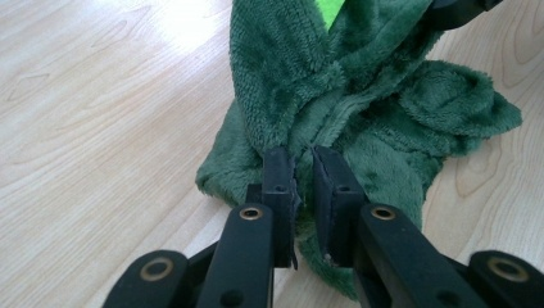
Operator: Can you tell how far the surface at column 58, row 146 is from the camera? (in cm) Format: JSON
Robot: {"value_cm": 17.8}
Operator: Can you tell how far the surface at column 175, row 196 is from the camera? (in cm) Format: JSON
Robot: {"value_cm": 16.1}
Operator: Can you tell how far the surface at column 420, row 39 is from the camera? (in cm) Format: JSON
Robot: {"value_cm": 13.6}
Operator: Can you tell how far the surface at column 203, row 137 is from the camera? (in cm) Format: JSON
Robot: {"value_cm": 17.9}
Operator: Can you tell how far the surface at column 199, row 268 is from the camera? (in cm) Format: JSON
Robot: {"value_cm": 6.4}
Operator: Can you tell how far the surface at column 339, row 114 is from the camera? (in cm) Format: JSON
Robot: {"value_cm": 11.4}
